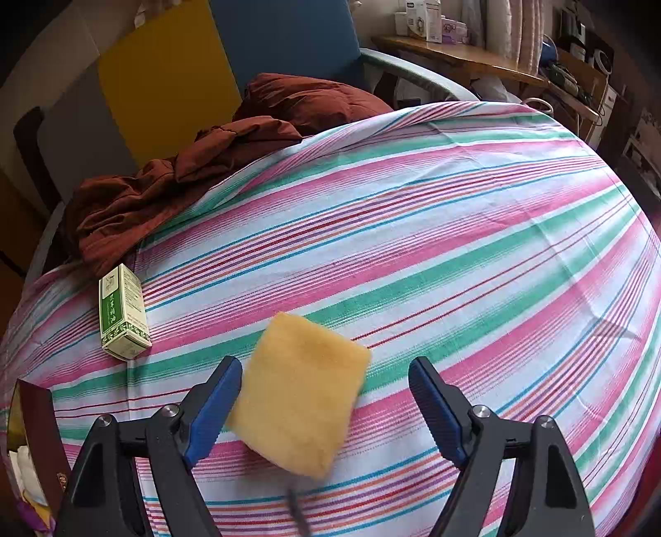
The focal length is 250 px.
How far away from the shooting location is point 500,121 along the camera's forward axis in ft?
0.788

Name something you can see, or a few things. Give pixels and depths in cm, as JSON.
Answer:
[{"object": "crumpled rust-brown cloth", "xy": [186, 178], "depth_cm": 19.0}, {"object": "striped bedsheet", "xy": [455, 248], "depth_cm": 16.4}, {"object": "yellow sponge", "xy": [302, 397], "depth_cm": 10.2}, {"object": "green-and-white carton", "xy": [124, 314], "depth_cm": 13.9}]

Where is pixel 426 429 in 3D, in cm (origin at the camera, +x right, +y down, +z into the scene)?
(5.5, 7.7, 11.5)

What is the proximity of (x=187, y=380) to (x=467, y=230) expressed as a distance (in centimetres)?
22.8

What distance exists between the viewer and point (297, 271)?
17.2cm

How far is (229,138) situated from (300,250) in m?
0.133

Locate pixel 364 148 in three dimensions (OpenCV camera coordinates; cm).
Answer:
(4.0, -14.1, 22.5)

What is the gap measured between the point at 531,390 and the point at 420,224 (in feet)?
0.469

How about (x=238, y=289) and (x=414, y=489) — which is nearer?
(x=414, y=489)

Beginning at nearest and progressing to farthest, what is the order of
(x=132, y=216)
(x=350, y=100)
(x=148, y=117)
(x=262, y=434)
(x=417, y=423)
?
1. (x=262, y=434)
2. (x=417, y=423)
3. (x=132, y=216)
4. (x=350, y=100)
5. (x=148, y=117)

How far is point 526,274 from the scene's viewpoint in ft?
0.476

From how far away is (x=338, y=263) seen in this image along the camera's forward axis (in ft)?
0.560

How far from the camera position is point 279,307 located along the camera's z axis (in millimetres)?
162

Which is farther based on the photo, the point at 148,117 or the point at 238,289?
the point at 148,117

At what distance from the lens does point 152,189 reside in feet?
0.632

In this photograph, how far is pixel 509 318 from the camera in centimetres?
13.4

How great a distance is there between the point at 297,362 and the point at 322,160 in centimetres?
19.4

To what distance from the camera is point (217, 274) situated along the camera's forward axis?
18.0 cm
